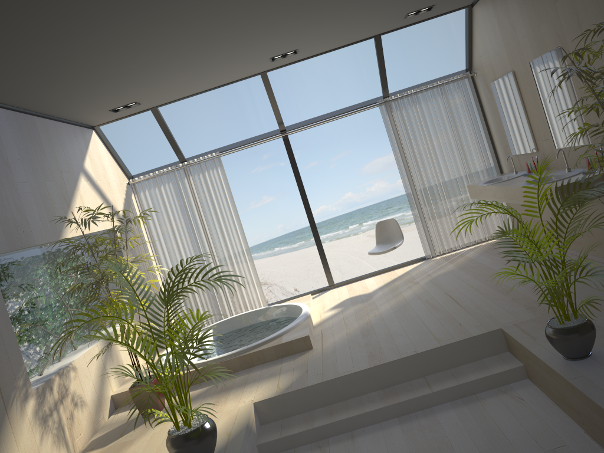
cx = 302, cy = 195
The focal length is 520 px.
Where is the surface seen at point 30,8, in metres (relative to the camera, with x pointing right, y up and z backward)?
(-1.50, 1.03, -2.88)

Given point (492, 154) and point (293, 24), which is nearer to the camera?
point (293, 24)

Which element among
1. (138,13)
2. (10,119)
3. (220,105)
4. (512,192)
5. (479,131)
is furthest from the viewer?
(220,105)

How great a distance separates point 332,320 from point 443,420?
209cm

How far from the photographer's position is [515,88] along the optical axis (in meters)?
5.40

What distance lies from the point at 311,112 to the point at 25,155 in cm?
1296

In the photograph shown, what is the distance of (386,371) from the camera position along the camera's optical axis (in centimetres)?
369

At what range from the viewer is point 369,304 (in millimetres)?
5370

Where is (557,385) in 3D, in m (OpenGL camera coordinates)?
(1.41, -1.05, -2.88)

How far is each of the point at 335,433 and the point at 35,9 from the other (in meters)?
3.16

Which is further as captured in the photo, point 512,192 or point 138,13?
point 512,192

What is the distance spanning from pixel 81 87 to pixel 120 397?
2718 mm

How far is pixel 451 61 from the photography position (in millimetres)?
15958

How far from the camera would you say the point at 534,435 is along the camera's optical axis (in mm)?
2780

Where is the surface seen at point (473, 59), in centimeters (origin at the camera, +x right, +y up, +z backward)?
(210, 166, -639)

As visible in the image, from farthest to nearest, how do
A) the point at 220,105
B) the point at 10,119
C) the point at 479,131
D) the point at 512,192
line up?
the point at 220,105, the point at 479,131, the point at 512,192, the point at 10,119

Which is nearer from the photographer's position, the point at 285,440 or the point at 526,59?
the point at 285,440

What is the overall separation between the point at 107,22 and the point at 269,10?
1.27 metres

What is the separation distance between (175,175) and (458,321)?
399 centimetres

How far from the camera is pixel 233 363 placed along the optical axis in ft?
14.9

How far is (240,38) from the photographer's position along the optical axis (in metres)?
4.52

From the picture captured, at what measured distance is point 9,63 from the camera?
3522 mm

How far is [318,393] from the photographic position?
3.71m
